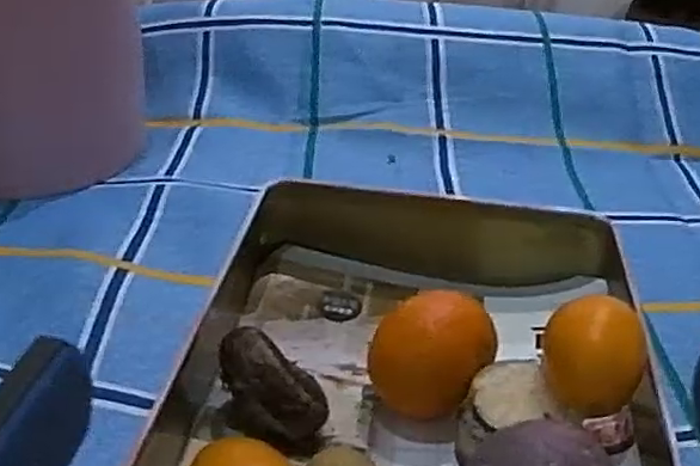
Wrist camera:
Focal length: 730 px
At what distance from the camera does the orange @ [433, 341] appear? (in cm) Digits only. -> 23.2
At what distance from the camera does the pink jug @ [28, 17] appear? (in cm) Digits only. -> 32.8
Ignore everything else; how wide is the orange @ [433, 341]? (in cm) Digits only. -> 3.6
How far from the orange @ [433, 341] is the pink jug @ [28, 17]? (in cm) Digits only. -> 25.0
